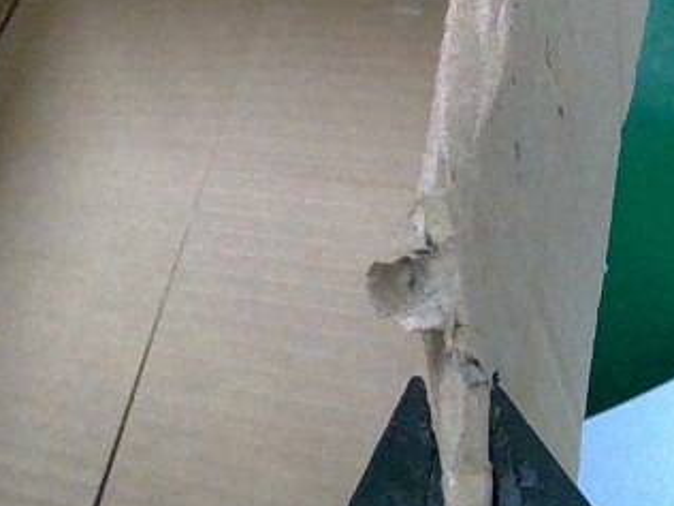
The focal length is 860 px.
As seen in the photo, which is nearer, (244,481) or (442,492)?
(442,492)

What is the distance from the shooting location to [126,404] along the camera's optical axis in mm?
303

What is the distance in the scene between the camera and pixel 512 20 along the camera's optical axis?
3.40 inches

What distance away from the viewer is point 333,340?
293 millimetres

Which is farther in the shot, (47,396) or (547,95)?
(47,396)

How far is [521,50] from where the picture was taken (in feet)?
0.296

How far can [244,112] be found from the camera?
1.149ft

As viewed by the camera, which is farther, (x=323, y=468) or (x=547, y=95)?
(x=323, y=468)

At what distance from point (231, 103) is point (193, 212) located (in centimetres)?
5.2

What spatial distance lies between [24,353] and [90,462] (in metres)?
0.055

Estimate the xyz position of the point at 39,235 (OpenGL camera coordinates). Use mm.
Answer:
(-119, 7, -350)

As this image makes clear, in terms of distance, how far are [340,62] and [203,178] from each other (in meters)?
0.072

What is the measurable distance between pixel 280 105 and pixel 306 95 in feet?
0.037

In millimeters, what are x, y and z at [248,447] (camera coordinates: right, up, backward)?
(-28, -63, -284)

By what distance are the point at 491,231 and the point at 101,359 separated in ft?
0.831

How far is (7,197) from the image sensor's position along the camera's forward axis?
0.364 m

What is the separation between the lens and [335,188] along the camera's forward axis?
32.1cm

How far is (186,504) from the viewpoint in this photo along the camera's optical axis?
0.281 metres

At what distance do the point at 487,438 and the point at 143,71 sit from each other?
32.5cm

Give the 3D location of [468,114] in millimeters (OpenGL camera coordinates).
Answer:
(12, 13, -79)

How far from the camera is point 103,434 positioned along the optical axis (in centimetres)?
30.0
